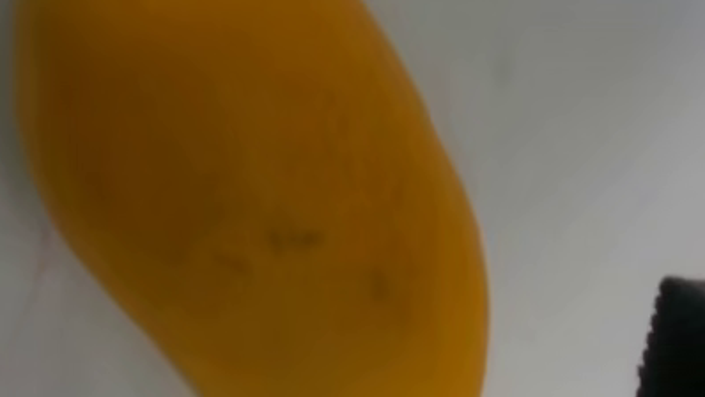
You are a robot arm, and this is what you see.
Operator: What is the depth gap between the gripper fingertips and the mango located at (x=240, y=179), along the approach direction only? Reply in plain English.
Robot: Roughly 4.6 cm ahead of the tips.
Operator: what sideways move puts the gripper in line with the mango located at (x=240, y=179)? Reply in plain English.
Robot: Just about 0.4 cm to the right.
